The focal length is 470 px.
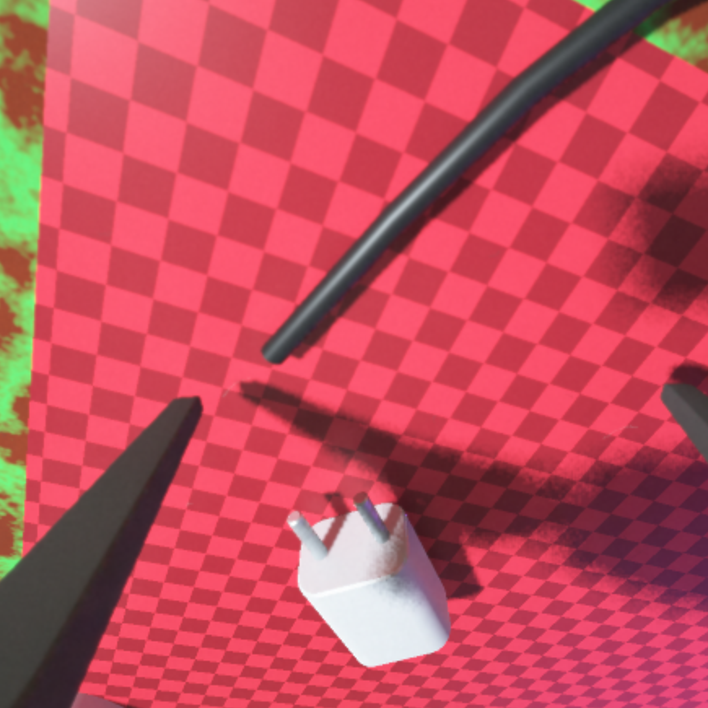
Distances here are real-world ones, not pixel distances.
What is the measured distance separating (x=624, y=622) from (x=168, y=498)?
0.598ft

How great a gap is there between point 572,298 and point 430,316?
0.110ft

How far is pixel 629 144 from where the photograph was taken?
8.6cm

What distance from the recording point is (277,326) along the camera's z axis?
11.1 cm

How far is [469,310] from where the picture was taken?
4.26 inches

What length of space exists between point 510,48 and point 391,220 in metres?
0.037

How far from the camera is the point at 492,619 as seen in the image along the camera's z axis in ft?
0.617

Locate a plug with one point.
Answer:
[373,581]

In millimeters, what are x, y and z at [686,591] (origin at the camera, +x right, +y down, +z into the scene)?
(128, 90, 180)

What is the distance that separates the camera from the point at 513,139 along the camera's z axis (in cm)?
8.6

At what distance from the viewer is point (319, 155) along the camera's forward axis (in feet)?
0.290

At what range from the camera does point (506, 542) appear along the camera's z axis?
160 mm

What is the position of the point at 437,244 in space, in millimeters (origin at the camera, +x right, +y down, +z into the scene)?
(18, -24, 99)

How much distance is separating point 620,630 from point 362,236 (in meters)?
0.202

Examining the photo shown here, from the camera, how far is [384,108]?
83 millimetres
